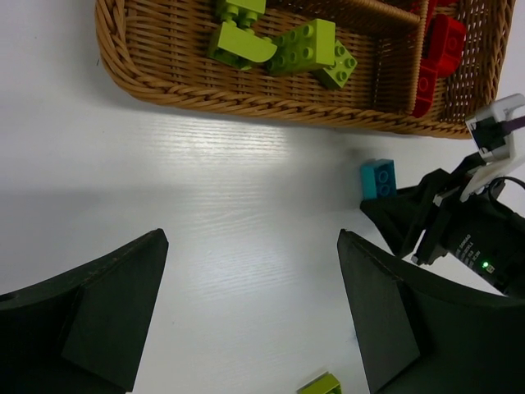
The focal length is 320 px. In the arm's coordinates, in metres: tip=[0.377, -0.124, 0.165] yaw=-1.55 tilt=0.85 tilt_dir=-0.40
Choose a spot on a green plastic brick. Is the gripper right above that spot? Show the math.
Green plastic brick: at (332, 77)
Spot straight below the gripper: (183, 199)
Offset right in the picture ≈ 0.136 m
Offset up in the picture ≈ 0.112 m
Picture right, in the arm's axes = (cos(yaw), sin(yaw)) = (cos(-1.55), sin(-1.55)) = (0.021, -1.000)
Picture up, in the arm's axes = (-sin(yaw), cos(yaw)) = (1.000, 0.021)
Move = offset right * picture right + offset up * picture up = 0.136 * (0.021, -1.000) + 0.112 * (1.000, 0.021) = (0.115, -0.134) m
Target = tip + move = (0.377, -0.124) + (0.115, -0.134) = (0.492, -0.258) m
Distance to move = sqrt(0.115^2 + (-0.134)^2) = 0.177 m
Lined up (within 0.02 m)? 0.177 >= 0.02, so no
